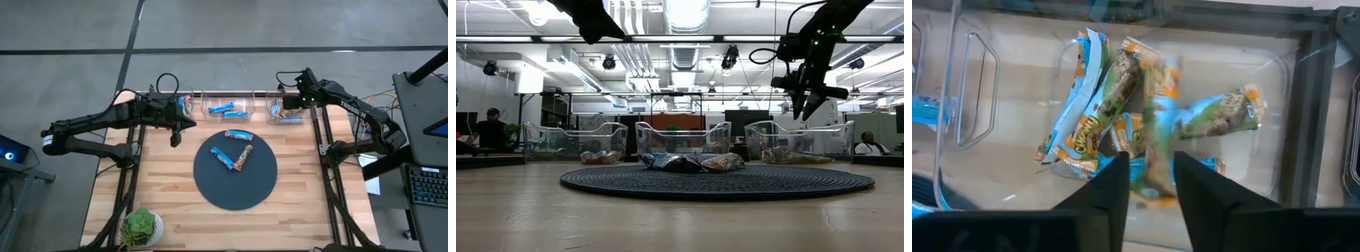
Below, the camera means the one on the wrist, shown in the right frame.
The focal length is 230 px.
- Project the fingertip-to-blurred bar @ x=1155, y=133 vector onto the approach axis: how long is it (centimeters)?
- 7.5 cm in the pointing direction.
